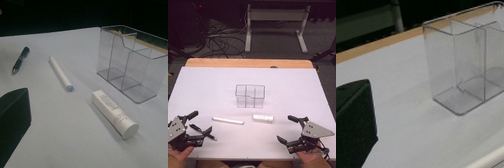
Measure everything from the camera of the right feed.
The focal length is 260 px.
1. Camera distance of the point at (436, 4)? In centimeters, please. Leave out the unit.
261.0
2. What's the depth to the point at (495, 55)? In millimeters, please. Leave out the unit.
295
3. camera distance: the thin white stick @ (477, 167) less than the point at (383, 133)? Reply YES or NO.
YES.
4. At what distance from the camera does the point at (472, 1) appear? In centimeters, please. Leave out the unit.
158.7
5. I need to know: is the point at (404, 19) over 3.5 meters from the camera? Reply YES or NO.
NO.
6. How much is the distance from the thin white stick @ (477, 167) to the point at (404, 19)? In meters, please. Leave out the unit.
2.352
